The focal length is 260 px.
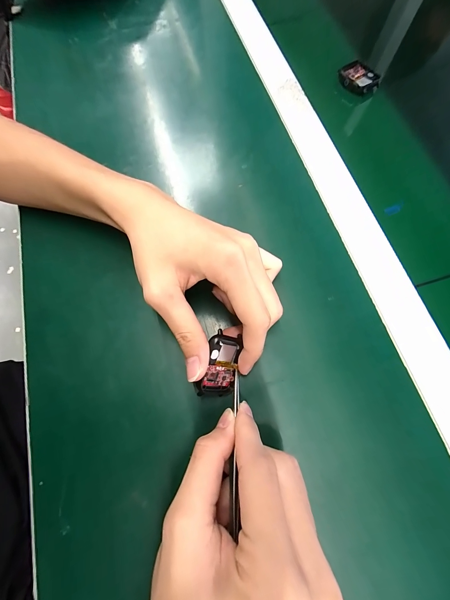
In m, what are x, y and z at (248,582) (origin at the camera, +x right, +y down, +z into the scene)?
(0.010, 0.117, 0.106)

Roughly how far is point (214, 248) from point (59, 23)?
0.481 m

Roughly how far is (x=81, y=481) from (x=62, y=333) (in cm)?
11.5

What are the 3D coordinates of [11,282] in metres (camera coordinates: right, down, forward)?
(-0.879, -0.072, 1.052)

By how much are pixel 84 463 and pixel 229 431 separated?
4.51 inches

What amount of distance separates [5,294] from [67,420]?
1.145m

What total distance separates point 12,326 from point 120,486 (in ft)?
3.670

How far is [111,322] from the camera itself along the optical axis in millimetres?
220

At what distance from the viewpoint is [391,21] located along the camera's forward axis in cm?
58.4

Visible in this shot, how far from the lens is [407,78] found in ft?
3.278

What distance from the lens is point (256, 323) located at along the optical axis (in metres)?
0.170

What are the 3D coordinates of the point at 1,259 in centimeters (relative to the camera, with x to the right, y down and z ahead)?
(-93.7, -17.1, 106.9)

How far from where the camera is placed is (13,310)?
1023 millimetres

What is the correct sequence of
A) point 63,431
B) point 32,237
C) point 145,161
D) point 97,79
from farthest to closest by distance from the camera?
point 97,79 → point 145,161 → point 32,237 → point 63,431

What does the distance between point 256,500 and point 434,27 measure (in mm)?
1339

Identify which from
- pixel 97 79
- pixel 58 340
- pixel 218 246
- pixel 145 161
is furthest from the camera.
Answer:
pixel 97 79

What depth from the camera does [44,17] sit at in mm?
370

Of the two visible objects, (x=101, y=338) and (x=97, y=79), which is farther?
(x=97, y=79)

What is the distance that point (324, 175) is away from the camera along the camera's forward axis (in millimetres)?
301

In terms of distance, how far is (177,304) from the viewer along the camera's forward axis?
17.5 cm

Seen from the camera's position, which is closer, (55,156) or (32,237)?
(55,156)

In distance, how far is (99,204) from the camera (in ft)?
0.662
